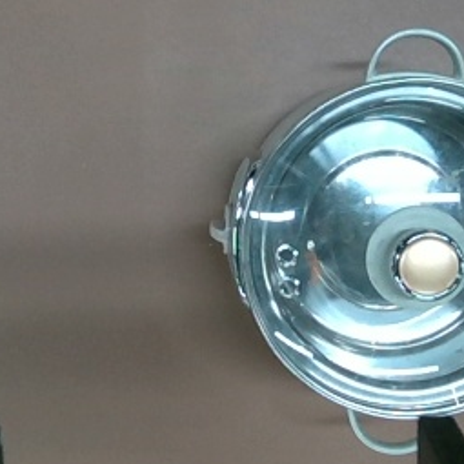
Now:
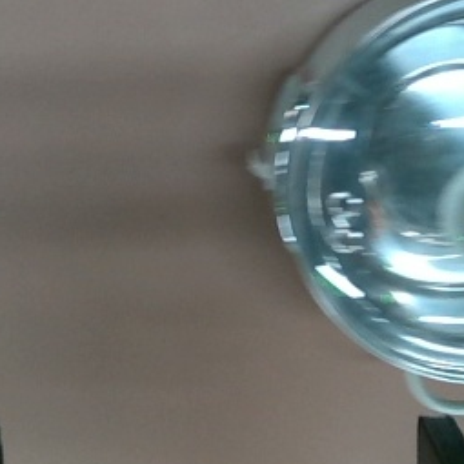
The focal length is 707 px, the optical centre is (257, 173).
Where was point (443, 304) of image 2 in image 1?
[376, 358]
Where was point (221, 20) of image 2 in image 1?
[186, 118]
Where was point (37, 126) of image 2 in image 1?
[23, 208]
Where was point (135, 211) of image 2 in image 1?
[107, 285]
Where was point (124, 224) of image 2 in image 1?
[97, 297]
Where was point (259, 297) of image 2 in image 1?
[217, 364]
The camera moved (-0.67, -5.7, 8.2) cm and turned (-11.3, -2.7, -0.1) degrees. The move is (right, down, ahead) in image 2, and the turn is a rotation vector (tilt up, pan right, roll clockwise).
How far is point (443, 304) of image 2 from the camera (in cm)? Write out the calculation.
In image 1: (376, 358)
Lens distortion: small
With the camera's turn undone = (376, 358) rotated by (11.3, 2.7, 0.1) degrees = (406, 216)
Disparity in y = 216 - 304 = -88 px
Pixels from centre = 216 - 173 = 43 px
Depth = (focal length × move down - pixels from centre × move ahead) / disparity = (707 × (-5.7) - 43 × 8.2) / (-88) = (-4029.9 - 352.6) / (-88) = -4382.5 / (-88) = 49.8 cm
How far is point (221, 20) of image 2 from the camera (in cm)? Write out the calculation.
In image 1: (186, 118)
Lens distortion: small
With the camera's turn undone = (186, 118) rotated by (11.3, 2.7, 0.1) degrees = (218, -26)
Disparity in y = -26 - 20 = -46 px
Pixels from centre = -26 - 173 = -199 px
Depth = (focal length × move down - pixels from centre × move ahead) / disparity = (707 × (-5.7) - (-199) × 8.2) / (-46) = (-4029.9 - (-1631.8)) / (-46) = -2398.1 / (-46) = 52.1 cm
